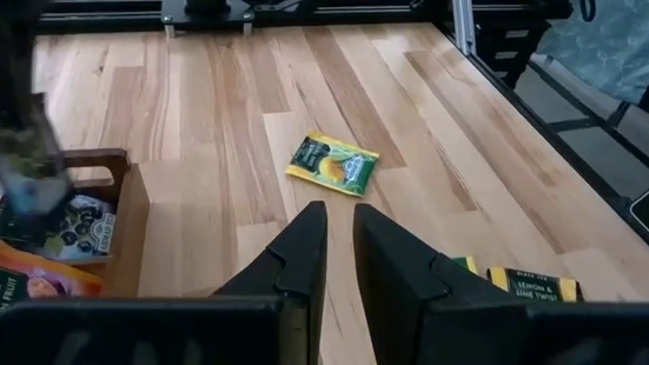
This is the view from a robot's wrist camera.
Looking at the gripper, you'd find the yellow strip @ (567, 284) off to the right in this shot.
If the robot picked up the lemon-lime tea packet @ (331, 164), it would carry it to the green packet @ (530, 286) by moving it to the right in the frame.
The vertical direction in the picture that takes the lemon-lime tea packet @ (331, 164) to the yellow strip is down.
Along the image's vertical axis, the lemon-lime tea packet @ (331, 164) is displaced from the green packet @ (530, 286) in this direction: up.
